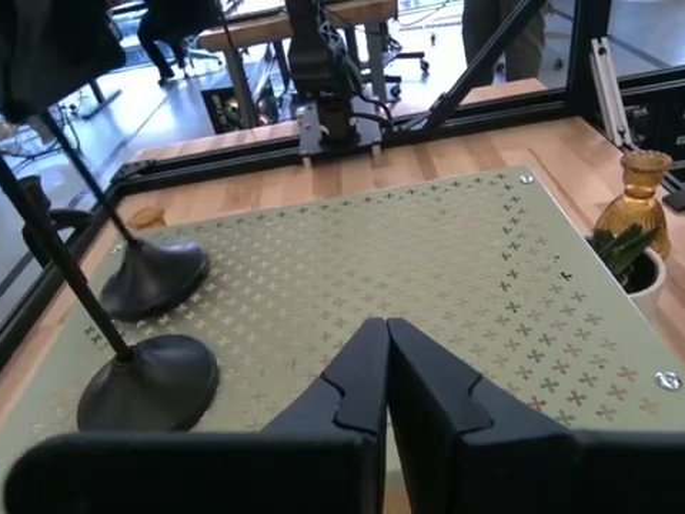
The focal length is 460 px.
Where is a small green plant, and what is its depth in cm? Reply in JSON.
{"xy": [620, 249], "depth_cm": 33.0}
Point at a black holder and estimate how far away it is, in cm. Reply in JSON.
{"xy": [150, 391], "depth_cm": 21.2}
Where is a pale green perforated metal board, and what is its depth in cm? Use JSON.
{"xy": [454, 254], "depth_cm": 27.9}
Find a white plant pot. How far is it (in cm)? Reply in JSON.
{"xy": [651, 301], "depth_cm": 32.6}
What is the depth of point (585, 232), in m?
0.490
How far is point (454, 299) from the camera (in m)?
0.250
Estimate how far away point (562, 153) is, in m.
0.631
